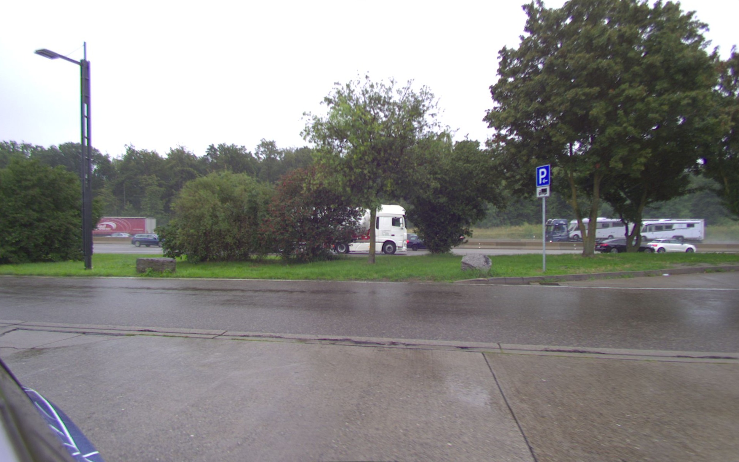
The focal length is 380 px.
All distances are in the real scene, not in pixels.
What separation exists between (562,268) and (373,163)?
7051mm

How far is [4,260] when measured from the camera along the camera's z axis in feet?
61.6

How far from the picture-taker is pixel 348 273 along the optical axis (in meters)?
12.7

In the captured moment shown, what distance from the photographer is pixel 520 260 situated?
49.5 feet

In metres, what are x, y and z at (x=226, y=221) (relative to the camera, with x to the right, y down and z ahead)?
(-6.20, -0.38, 17.33)

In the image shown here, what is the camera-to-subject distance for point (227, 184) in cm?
1775

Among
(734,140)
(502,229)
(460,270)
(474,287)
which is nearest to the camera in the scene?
(474,287)

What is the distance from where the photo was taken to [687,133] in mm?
13111

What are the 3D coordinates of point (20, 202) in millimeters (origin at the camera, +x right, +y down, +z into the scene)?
(-16732, -1272, 18719)

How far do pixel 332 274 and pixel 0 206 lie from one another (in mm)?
17763

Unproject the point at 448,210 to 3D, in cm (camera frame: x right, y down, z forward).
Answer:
(383, -83, 1731)

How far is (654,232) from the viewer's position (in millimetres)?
51840

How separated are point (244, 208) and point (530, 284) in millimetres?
12935

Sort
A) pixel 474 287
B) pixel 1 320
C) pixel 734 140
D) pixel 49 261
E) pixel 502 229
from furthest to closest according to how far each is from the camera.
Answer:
pixel 502 229
pixel 49 261
pixel 734 140
pixel 474 287
pixel 1 320

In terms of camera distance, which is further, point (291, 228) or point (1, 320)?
point (291, 228)

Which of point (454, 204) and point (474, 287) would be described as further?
point (454, 204)

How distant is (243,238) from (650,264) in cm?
1515

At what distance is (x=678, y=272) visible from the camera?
11586 mm

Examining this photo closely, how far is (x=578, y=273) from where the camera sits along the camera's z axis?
437 inches

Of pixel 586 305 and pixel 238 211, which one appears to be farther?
pixel 238 211

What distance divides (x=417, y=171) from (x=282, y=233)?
19.7 feet

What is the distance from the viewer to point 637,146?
1281 cm

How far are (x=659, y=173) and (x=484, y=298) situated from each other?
10553 mm
